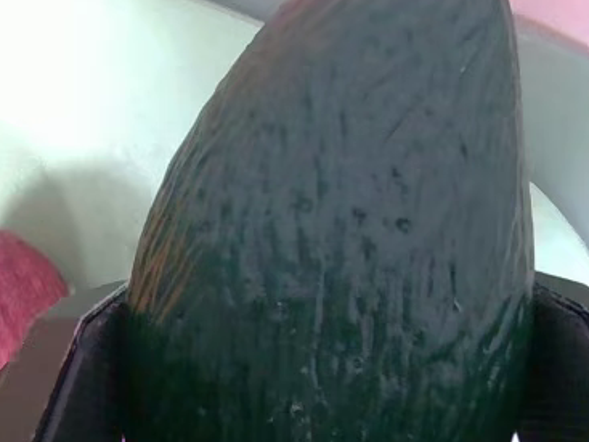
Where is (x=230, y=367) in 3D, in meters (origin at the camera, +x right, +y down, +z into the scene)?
(-0.007, 0.016, 0.070)

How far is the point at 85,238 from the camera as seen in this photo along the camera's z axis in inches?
6.64

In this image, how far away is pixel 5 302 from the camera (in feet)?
0.46

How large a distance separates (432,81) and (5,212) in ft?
0.46

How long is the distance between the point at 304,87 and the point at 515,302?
3.6 cm

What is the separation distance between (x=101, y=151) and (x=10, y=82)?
0.03 meters

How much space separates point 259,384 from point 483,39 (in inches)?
1.96

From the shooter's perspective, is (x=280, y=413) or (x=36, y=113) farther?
(x=36, y=113)

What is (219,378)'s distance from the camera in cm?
7.1

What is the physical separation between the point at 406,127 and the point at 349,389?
30mm

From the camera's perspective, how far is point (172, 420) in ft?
0.24

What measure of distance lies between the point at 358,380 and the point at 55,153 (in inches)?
4.91

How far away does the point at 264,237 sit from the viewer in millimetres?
71

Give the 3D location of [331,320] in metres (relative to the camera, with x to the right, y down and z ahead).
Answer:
(0.004, 0.011, 0.069)

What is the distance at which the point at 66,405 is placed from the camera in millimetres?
64

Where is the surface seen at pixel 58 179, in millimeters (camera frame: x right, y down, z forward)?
(-64, -11, 167)

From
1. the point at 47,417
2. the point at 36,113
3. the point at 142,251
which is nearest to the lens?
the point at 47,417

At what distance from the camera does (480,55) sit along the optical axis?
7.9 cm

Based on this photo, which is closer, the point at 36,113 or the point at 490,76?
the point at 490,76

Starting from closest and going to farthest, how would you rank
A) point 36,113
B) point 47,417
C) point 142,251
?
point 47,417 < point 142,251 < point 36,113

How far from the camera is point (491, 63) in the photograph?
8.0cm

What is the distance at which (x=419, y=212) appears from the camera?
0.07 meters

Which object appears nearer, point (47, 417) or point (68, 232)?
point (47, 417)
